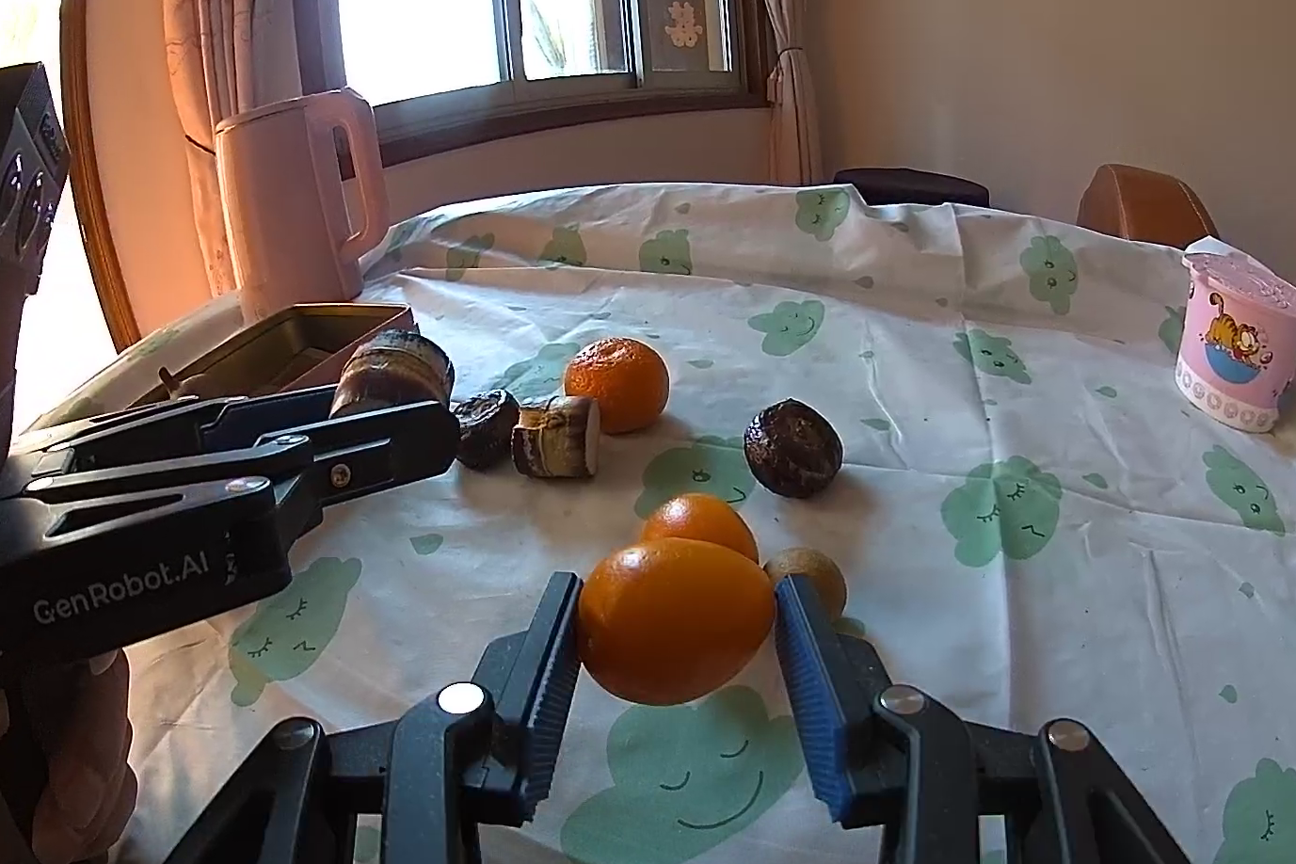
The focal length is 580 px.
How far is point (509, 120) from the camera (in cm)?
129.7
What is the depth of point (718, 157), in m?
1.977
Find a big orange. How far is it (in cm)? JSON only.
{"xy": [703, 518], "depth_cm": 15.9}
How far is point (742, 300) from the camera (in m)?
0.372
